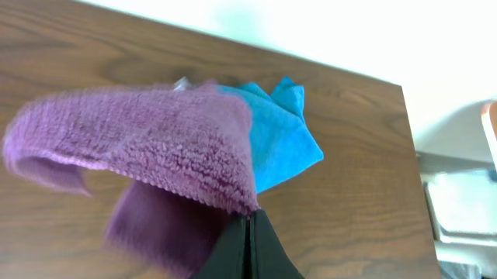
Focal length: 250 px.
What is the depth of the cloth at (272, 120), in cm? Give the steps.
Real size ≈ 13.7 cm
Opposite edges: (262, 89), (292, 176)
Size in the image = √((292 − 262)² + (176 − 89)²) = 92 px
Depth = focal length × real size / size in the image = 250 × 13.7 / 92 = 37.2 cm
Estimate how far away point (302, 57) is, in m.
0.461
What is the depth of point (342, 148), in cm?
43.3
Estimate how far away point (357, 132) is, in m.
0.456
